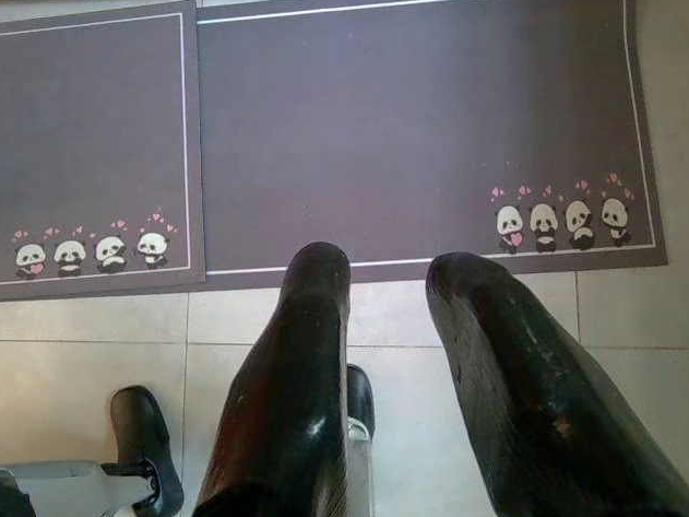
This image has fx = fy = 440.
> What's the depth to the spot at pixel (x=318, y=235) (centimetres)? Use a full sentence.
The distance from the camera to the spot at pixel (x=318, y=235) comes out to 66.2 cm.
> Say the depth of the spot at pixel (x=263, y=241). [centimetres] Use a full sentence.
In camera coordinates, the spot at pixel (x=263, y=241) has a depth of 66.7 cm.
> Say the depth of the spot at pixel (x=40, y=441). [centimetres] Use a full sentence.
The spot at pixel (x=40, y=441) sits 66.9 cm from the camera.
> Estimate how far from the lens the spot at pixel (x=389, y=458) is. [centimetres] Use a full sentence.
In camera coordinates, the spot at pixel (x=389, y=458) has a depth of 62.2 cm.
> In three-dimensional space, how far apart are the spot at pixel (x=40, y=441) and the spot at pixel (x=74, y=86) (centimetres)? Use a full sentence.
The Euclidean distance from the spot at pixel (x=40, y=441) to the spot at pixel (x=74, y=86) measures 55.6 cm.
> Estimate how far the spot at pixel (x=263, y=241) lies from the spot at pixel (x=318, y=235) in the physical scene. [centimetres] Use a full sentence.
The actual distance between the spot at pixel (x=318, y=235) and the spot at pixel (x=263, y=241) is close to 8.3 cm.
